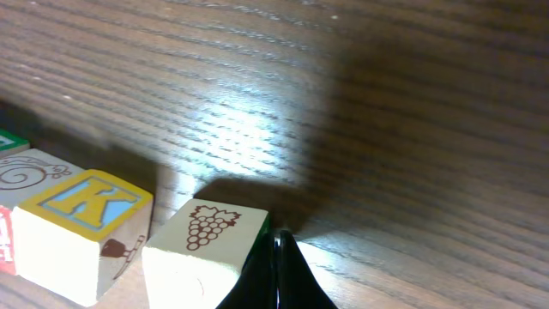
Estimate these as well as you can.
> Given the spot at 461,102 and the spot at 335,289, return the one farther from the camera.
spot at 335,289
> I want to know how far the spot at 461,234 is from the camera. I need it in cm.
8.6
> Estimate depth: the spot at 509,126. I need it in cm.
7.2
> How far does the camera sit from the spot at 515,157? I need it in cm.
7.5
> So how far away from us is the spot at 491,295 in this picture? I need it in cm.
9.0
